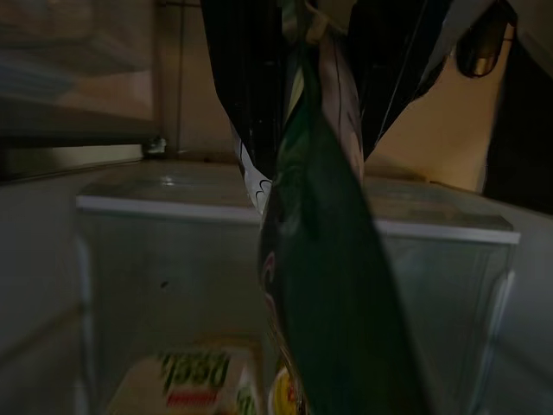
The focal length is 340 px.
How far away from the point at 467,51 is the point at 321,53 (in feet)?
2.225

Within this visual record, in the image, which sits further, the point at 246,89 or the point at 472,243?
the point at 472,243

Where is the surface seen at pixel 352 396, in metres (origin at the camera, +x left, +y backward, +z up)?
(-0.012, -0.054, -0.029)

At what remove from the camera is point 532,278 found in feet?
0.996

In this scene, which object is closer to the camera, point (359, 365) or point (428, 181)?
point (359, 365)

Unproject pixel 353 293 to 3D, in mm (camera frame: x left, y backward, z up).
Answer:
(-13, -59, -13)

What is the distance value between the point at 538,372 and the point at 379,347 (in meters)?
0.339

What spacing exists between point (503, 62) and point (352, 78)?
2.404 ft

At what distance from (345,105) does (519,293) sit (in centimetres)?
33.2

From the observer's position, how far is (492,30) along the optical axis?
0.567 metres

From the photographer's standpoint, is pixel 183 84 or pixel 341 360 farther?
pixel 183 84

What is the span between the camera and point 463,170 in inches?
26.29

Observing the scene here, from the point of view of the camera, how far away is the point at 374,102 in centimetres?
7.3

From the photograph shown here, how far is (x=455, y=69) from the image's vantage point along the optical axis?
63.8 cm

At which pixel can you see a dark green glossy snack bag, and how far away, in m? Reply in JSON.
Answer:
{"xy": [333, 284], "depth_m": 0.062}

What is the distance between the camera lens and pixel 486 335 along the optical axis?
12.79 inches

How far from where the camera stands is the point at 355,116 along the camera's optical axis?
6.8 cm

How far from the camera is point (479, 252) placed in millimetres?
319
